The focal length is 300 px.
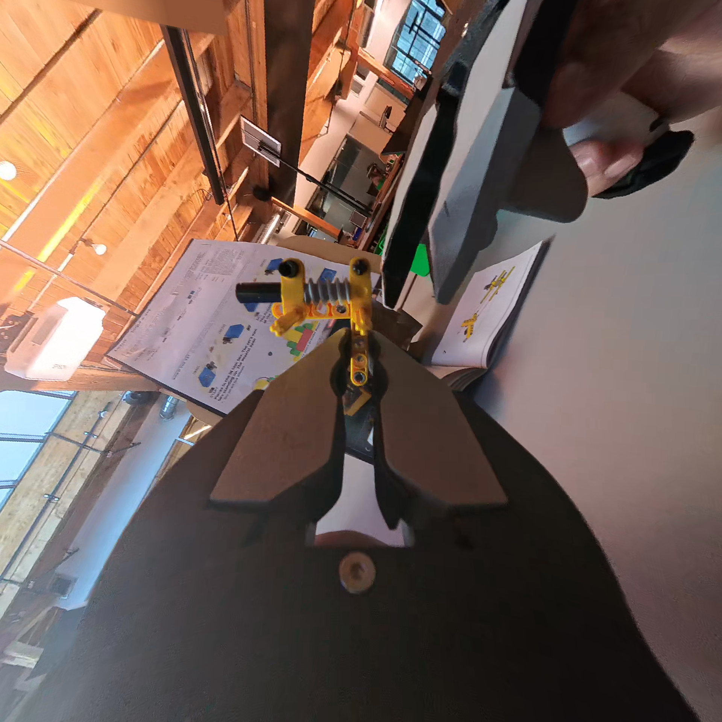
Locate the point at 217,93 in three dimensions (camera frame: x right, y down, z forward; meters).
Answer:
(-2.050, -3.823, 4.328)

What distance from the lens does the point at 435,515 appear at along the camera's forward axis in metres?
0.064

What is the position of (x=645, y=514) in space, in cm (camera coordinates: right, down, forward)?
(10.8, 5.9, 11.5)

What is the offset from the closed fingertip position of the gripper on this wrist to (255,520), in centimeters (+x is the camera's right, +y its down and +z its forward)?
(-2.1, 4.7, -9.1)

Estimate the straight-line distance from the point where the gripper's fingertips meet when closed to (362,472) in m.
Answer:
0.283

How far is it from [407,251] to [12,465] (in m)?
7.336

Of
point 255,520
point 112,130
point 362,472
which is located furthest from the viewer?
point 112,130

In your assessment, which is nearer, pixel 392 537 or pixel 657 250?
pixel 657 250

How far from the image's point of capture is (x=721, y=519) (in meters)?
0.097

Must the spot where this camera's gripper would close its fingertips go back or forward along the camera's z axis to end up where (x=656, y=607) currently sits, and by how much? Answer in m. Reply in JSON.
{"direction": "back", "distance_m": 0.051}

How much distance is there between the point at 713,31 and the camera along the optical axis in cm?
10.7

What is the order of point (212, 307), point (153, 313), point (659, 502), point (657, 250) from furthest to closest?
point (153, 313) → point (212, 307) → point (657, 250) → point (659, 502)

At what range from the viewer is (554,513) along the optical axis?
0.062 meters

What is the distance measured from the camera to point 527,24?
8.7 centimetres

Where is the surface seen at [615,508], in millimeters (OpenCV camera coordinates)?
(105, 61, 125)

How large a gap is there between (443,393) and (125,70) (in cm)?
453.4

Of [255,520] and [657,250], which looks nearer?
[255,520]

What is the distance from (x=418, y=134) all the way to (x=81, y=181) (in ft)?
13.129

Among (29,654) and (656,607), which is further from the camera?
(29,654)

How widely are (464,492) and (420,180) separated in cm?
14.4

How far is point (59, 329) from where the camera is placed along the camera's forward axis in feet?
8.051

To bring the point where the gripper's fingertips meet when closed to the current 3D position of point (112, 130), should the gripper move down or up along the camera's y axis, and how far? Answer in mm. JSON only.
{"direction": "up", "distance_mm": 2192}

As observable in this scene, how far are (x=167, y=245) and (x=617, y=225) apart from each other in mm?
6073

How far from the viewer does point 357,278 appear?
0.111m

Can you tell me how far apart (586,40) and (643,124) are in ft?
0.237

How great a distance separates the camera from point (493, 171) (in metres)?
0.095

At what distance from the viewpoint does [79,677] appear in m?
0.042
